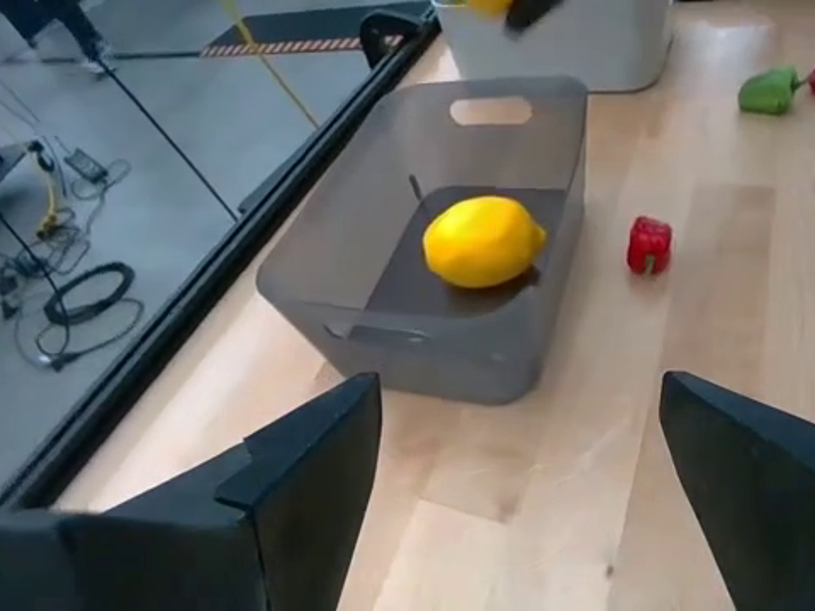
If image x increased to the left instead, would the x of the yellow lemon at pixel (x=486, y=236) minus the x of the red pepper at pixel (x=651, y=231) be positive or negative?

positive

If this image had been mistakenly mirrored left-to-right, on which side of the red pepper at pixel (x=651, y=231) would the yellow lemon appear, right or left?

right

